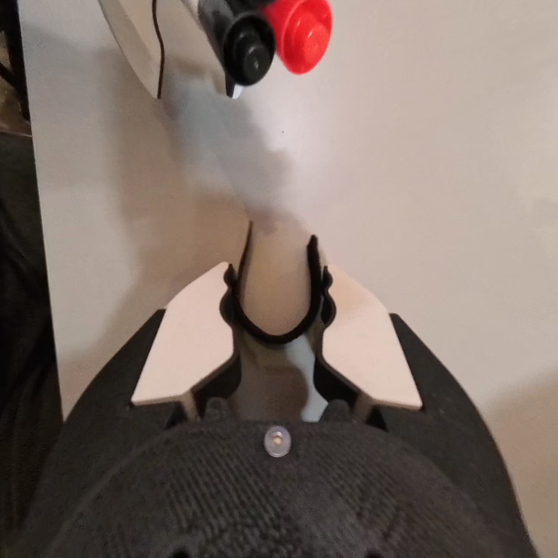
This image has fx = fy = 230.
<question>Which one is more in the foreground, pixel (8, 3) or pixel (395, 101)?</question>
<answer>pixel (395, 101)</answer>
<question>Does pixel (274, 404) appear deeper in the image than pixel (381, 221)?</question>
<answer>no</answer>
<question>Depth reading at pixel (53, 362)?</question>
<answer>~220mm</answer>
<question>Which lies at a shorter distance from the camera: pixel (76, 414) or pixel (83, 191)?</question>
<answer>pixel (76, 414)</answer>
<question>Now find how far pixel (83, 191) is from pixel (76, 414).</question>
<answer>~156mm</answer>
